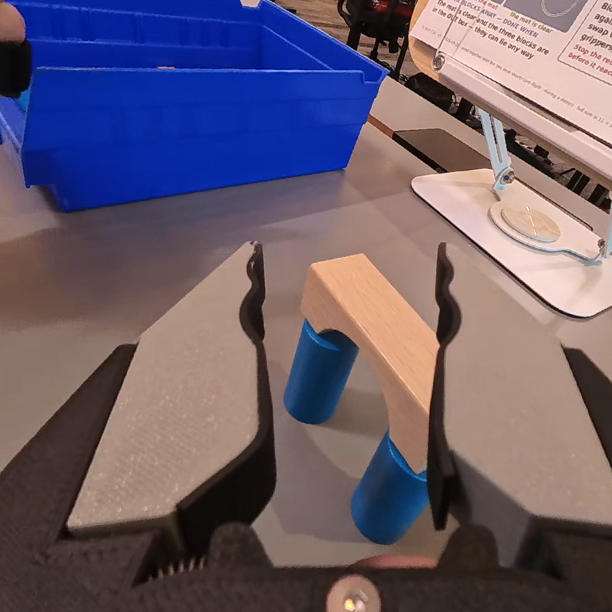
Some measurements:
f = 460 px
Operator: Is the blue box near (x=189, y=98) in front of the white stand near (x=533, y=234), as seen from the camera? Answer yes or no.
Robot: Yes
Operator: closest to cam between the grey table near (x=42, y=305) and the point at (x=231, y=331)?
Robot: The point at (x=231, y=331)
Operator: Is the separation between the pale wooden arch block near (x=373, y=311) and the camera under 90 millimeters? Answer yes or no.
Robot: No
Operator: Could you estimate how far the point at (x=518, y=522) is from the camera? Measure in mm.
Robot: 61 millimeters
Operator: What depth would a depth sensor at the camera report for the point at (x=113, y=520)? Measure in mm.
Robot: 66 millimeters
